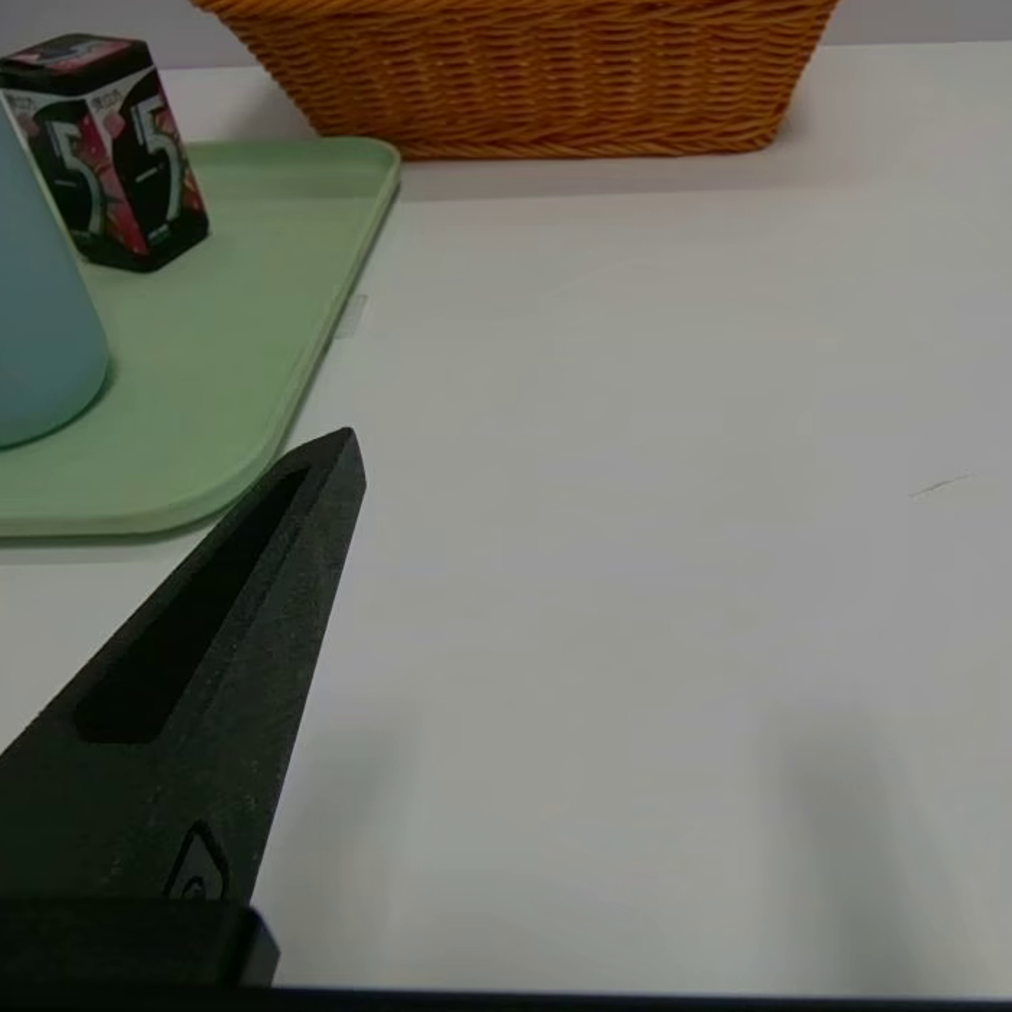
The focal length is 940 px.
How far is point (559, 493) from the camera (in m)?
0.277
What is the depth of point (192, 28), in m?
0.574
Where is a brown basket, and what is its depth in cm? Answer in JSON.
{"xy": [461, 64], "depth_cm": 41.6}
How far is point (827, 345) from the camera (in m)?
0.330
